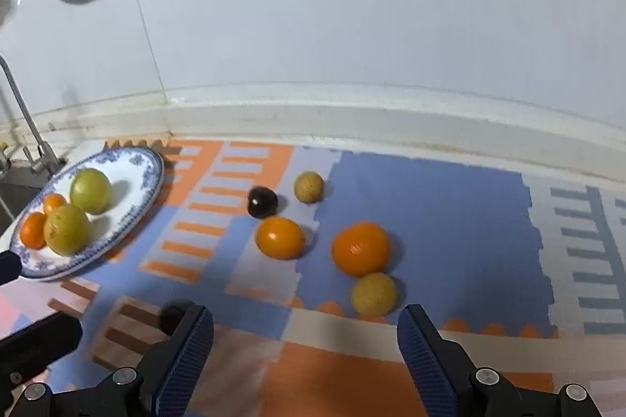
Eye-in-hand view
> Pick the nearer of the blue-and-white plate at pixel (143, 182) and the orange at pixel (360, 248).
The orange is the nearer one.
> How far is the blue-and-white plate at pixel (143, 182) from the orange at pixel (360, 248)?
Just about 10 inches.
> Wider than 2.6 inches? I mean the yellow fruit at pixel (373, 294). (Y/N)
N
